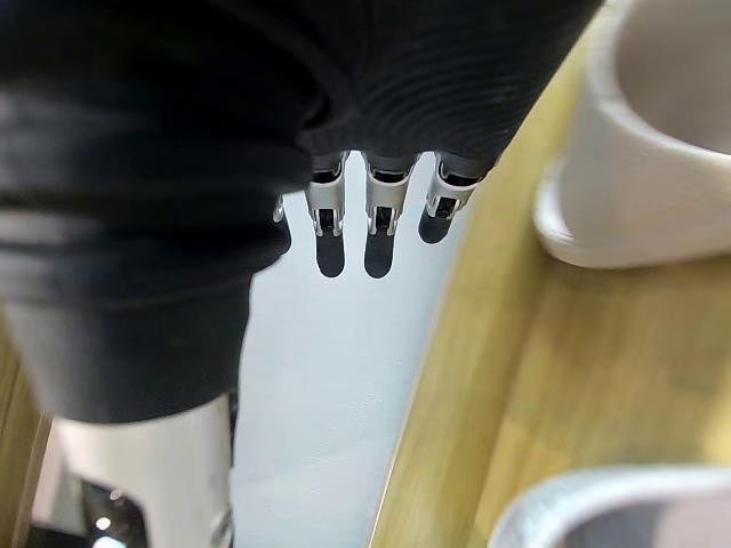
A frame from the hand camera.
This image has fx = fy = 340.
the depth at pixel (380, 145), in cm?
Looks like 7.0 centimetres.
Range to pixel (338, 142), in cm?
The camera is 6.7 centimetres from pixel (338, 142).
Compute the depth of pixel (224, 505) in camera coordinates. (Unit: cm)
I'd estimate 7.2 centimetres.
